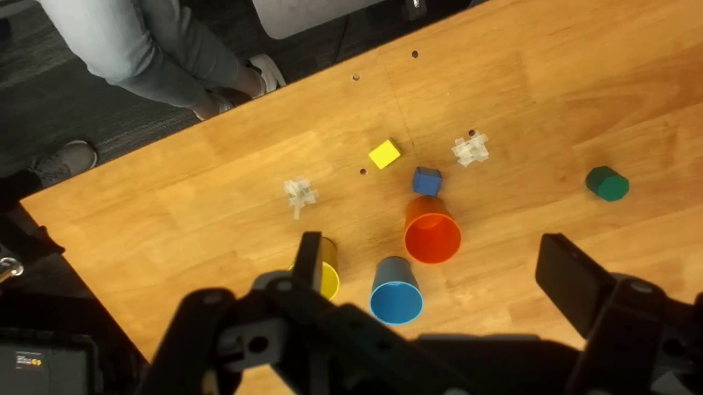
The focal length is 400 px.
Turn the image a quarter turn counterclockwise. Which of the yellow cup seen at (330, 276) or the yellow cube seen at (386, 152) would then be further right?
the yellow cup
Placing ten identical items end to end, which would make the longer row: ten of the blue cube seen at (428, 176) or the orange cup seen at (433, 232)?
the orange cup
